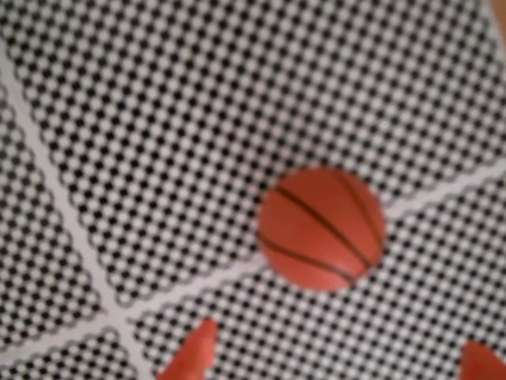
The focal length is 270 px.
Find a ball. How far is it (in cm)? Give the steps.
Location: (322, 231)
Endpoints: (258, 229), (385, 229)
Apparent size = 385 - 258 = 127 px
True size ≈ 5.7 cm
Depth = focal length * true size / apparent size = 270 * 5.7 / 127 = 12.1 cm
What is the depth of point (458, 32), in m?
0.163
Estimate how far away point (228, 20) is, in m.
0.160
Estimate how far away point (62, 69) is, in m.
0.165
